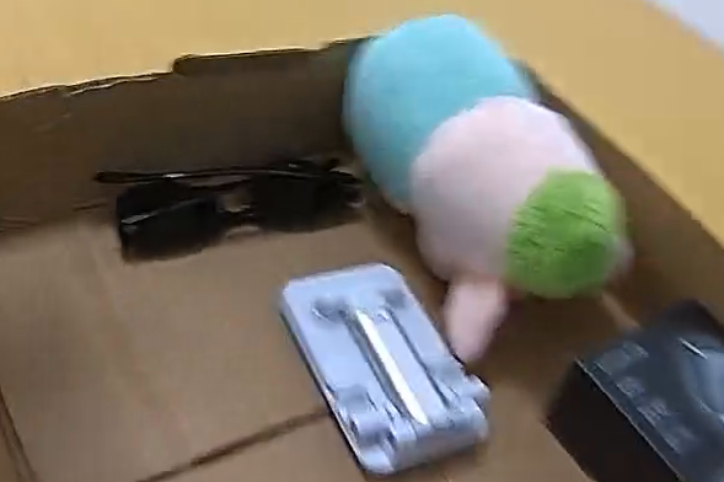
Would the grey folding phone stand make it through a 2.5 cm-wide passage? no
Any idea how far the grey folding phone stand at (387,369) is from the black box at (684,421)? around 13.1 cm
